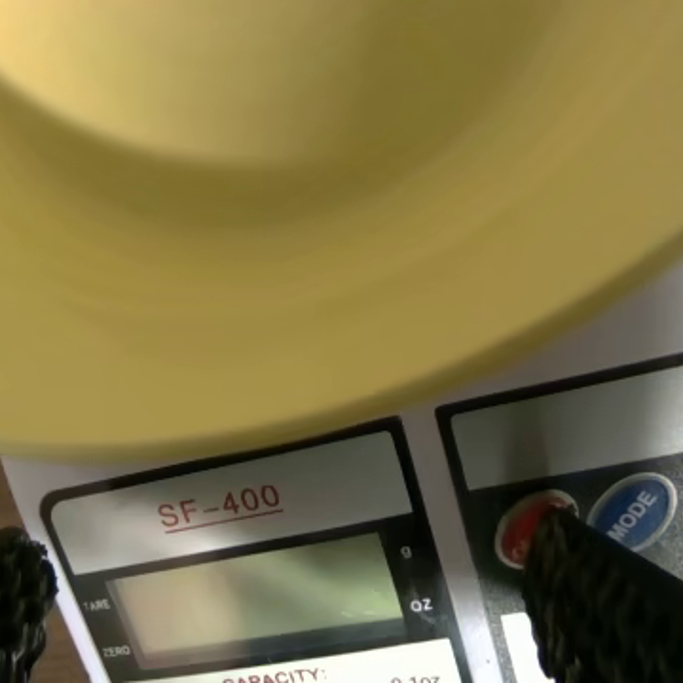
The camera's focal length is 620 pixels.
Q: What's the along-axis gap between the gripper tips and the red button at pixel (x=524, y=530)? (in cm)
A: 0.6 cm
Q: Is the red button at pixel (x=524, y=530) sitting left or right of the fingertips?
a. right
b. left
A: a.
